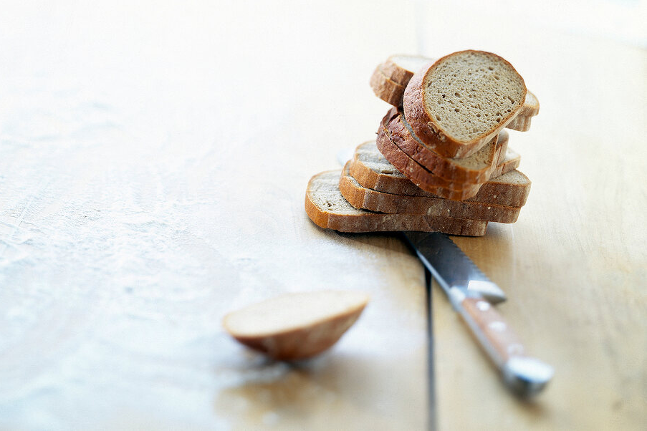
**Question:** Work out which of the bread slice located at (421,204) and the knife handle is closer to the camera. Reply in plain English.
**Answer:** Of the bread slice located at (421,204) and the knife handle, the lower depth value goes to the knife handle.

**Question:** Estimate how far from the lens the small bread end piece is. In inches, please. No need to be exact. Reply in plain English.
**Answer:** Looking through the camera, the small bread end piece is about 29in away.

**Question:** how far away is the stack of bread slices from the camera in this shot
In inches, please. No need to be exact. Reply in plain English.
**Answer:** Seen from the camera, the stack of bread slices lies at a depth of 33in.

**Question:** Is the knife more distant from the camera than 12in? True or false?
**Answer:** True

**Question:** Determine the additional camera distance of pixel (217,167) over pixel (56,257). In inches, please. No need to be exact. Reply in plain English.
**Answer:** The distance from the camera to pixel (217,167) minus the distance to pixel (56,257) comes out to 6in.

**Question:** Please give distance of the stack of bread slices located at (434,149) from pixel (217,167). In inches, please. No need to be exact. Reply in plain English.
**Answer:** The actual distance between the stack of bread slices located at (434,149) and pixel (217,167) is close to 8in.

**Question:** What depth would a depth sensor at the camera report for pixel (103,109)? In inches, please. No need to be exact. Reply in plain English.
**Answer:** Looking through the camera, pixel (103,109) is about 41in away.

